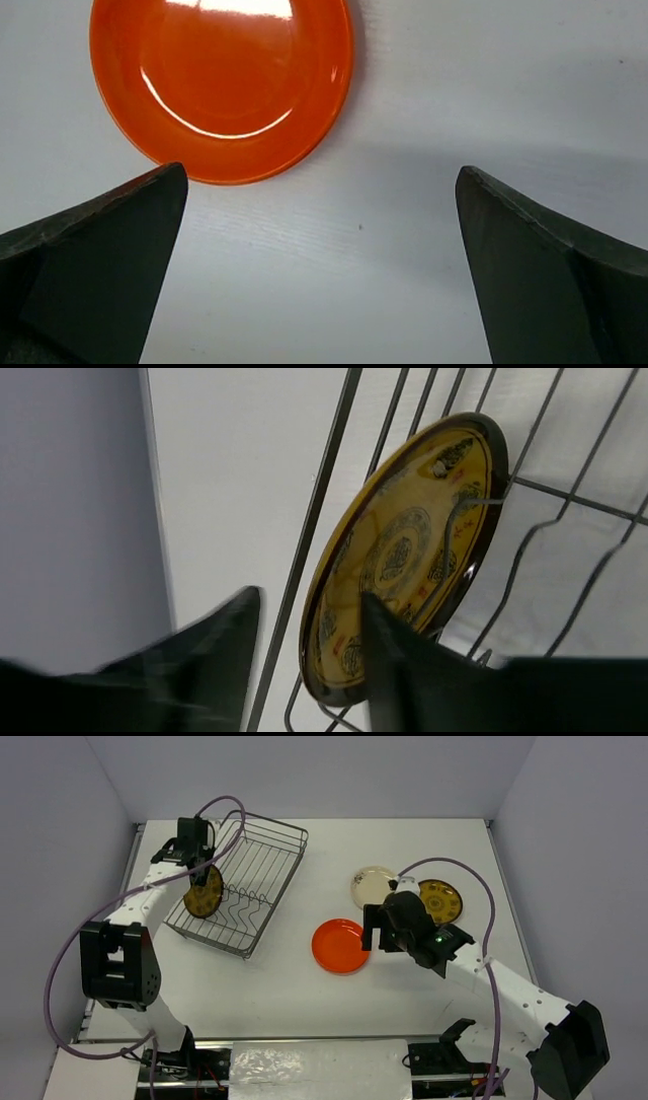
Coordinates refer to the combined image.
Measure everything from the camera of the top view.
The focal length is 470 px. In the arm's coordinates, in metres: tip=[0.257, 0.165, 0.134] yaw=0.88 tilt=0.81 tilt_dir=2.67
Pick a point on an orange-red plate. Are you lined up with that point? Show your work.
Orange-red plate: pixel (223, 40)
Going straight down, the gripper lands at: (374, 134)
Gap right in the picture: about -0.086 m
Gap up in the picture: about 0.051 m
Picture right, in the arm's axes = (cos(yaw), sin(yaw)) = (cos(0.88), sin(0.88)) = (0.637, 0.771)
Picture up, in the arm's axes = (-sin(yaw), cos(yaw)) = (-0.771, 0.637)
Move = gap right * picture right + gap up * picture up = -0.086 * (0.637, 0.771) + 0.051 * (-0.771, 0.637) = (-0.094, -0.034) m
Goal = tip + move = (0.257, 0.165) + (-0.094, -0.034) = (0.163, 0.131) m
Length of the move = sqrt((-0.094)^2 + (-0.034)^2) = 0.100 m
Lined up (within 0.02 m)? 0.100 >= 0.02, so no
